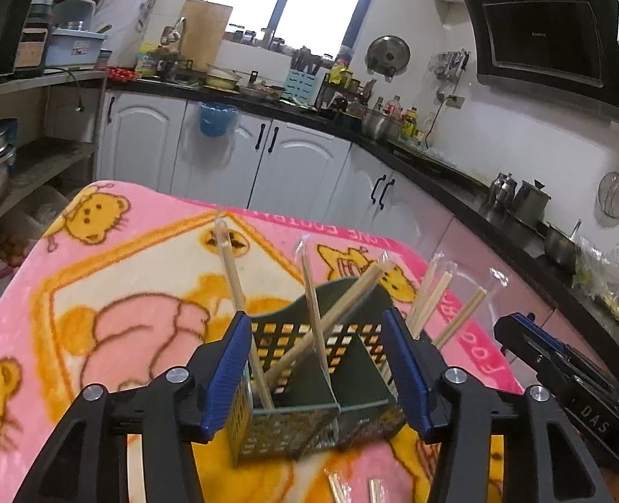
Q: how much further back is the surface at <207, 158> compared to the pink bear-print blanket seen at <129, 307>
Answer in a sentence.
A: It's 998 mm deeper.
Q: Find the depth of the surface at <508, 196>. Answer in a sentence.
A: That's 944 mm.
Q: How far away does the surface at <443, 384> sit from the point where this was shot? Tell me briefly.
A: Depth: 74 mm.
